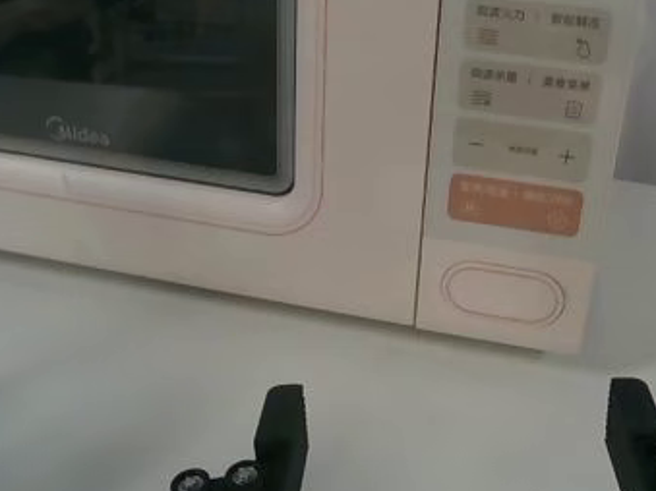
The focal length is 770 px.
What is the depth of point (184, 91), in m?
0.359
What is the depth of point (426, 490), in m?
0.301
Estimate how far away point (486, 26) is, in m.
0.313
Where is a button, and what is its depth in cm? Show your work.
Location: (507, 294)
Opposite edges: (442, 283), (564, 303)
Size in pixels = √((564 - 442)² + (303 - 283)²) = 124 px
Actual size ≈ 5.7 cm
Distance from the camera = focal length × actual size / size in pixels = 770 × 5.7 / 124 = 35.4 cm
